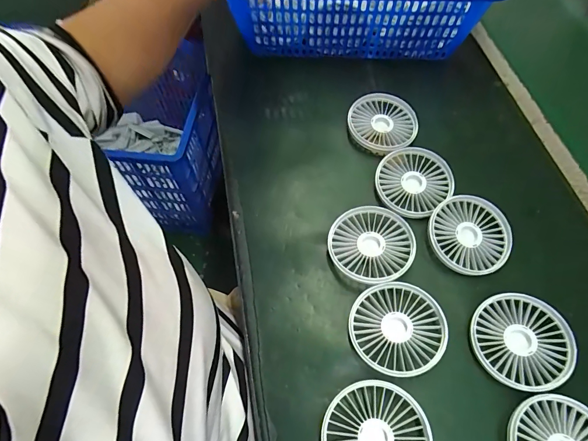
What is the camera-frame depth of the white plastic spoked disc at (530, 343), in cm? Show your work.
Opposite edges: (470, 343), (576, 343)
Physical size across the view ~ 9.9 cm
Size in pixels = 576 - 470 = 106 px
Focal length ~ 340 px
Distance = focal length * physical size / size in pixels = 340 * 9.9 / 106 = 31.8 cm
